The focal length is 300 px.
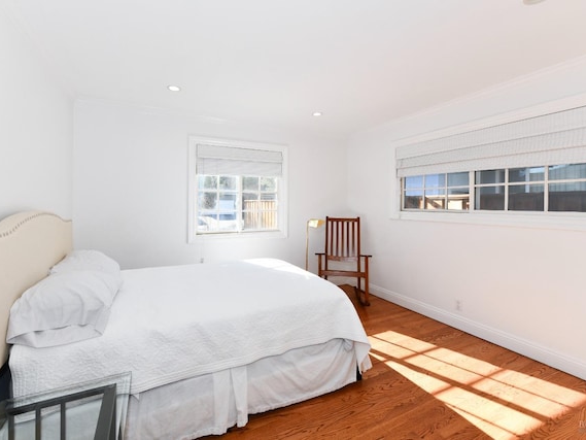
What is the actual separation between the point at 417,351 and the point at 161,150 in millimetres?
3503

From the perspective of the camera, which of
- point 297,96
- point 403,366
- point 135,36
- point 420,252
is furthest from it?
point 420,252

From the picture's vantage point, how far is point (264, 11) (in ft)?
5.78

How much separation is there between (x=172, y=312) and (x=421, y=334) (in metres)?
2.51

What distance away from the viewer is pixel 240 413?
5.84 ft

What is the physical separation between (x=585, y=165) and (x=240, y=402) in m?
3.13

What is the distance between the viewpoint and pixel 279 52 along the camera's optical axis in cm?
220

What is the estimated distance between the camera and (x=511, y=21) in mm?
1863

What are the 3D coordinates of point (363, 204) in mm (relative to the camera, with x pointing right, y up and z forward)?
(1061, 236, 4558)

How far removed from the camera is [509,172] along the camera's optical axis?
2.91 m

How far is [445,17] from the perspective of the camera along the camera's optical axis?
1.82 m

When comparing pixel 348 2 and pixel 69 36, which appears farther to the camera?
pixel 69 36

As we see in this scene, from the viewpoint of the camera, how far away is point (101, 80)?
2.69m

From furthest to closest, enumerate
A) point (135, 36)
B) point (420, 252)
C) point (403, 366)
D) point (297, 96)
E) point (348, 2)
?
point (420, 252)
point (297, 96)
point (403, 366)
point (135, 36)
point (348, 2)

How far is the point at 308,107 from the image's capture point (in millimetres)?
3434

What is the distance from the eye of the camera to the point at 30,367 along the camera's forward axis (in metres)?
1.35

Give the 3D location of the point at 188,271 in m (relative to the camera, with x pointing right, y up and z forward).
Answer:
(-1.00, -0.49, 2.81)

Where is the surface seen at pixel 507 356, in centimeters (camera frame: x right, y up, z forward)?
(190, -121, 269)

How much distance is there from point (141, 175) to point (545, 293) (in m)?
4.19

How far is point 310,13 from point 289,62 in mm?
591

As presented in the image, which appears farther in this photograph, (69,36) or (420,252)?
(420,252)

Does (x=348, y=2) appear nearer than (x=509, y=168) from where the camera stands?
Yes

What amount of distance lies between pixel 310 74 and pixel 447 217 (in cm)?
215
